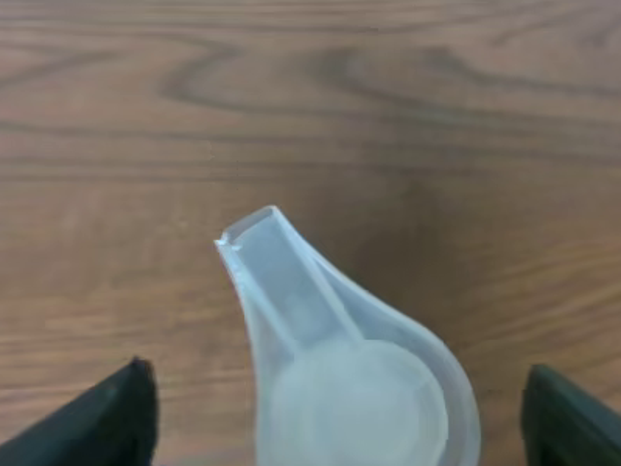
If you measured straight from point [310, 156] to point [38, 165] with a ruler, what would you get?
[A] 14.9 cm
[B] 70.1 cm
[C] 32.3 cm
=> A
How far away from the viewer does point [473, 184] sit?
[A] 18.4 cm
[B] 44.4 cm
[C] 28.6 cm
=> C
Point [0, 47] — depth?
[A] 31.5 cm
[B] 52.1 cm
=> A
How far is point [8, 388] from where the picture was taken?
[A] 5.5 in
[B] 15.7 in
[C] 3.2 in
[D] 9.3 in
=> D
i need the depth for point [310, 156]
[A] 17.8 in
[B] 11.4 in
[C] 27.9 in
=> B
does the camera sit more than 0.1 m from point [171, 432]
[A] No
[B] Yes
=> B
